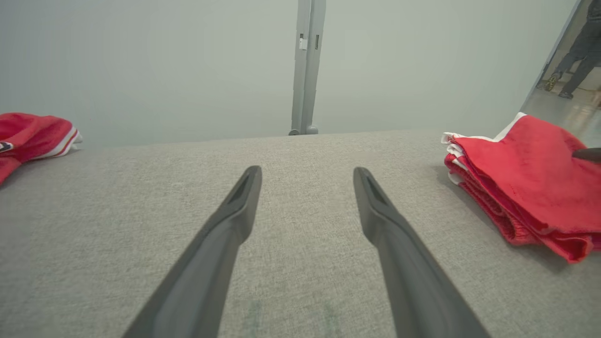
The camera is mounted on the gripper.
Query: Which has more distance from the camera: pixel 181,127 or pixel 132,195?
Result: pixel 181,127
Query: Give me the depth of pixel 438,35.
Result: 694 millimeters
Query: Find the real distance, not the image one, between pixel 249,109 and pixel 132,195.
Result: 456 millimeters
